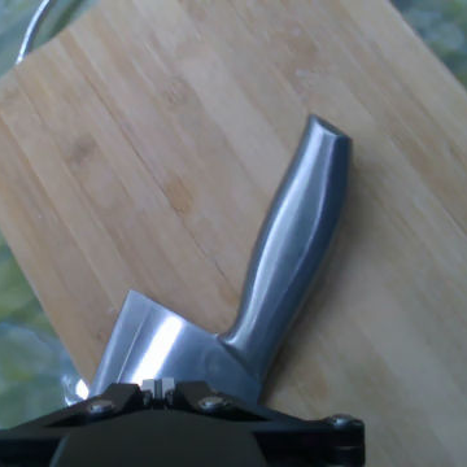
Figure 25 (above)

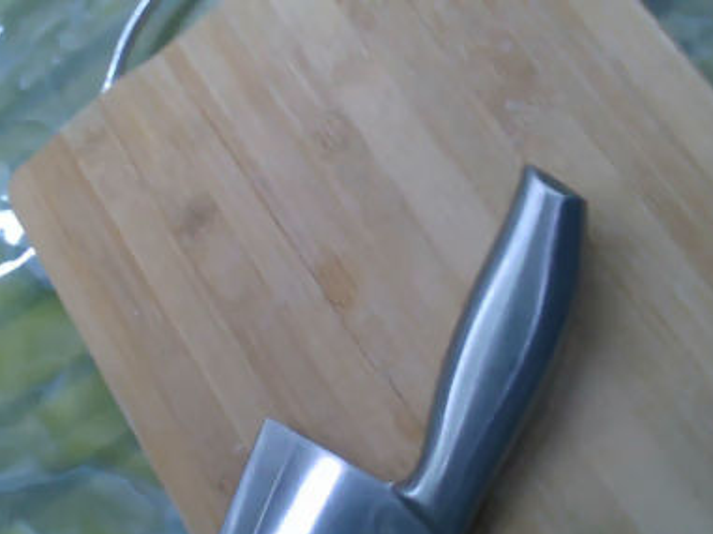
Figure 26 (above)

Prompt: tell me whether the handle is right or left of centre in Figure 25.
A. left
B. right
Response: B. right

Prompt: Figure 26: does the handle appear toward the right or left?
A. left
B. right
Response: B. right

